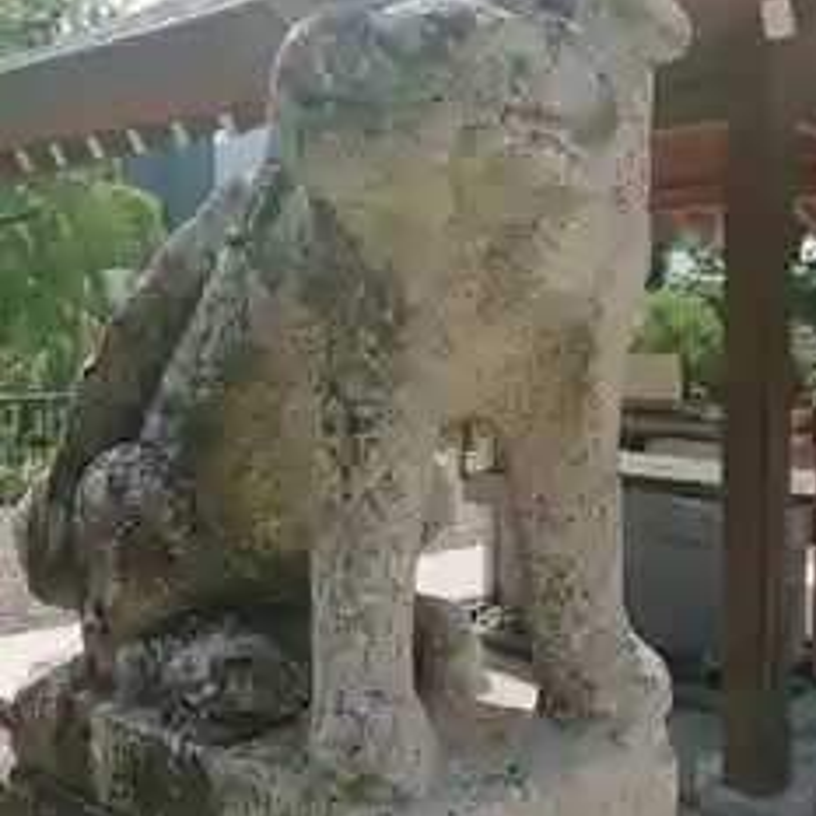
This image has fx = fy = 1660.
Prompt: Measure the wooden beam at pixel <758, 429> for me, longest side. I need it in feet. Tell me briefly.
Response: close to 6.8 feet

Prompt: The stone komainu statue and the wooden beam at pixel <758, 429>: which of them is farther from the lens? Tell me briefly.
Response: Farther: the wooden beam

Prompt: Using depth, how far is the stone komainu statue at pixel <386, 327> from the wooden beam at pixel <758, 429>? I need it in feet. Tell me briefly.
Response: Estimated: 10.2 feet.

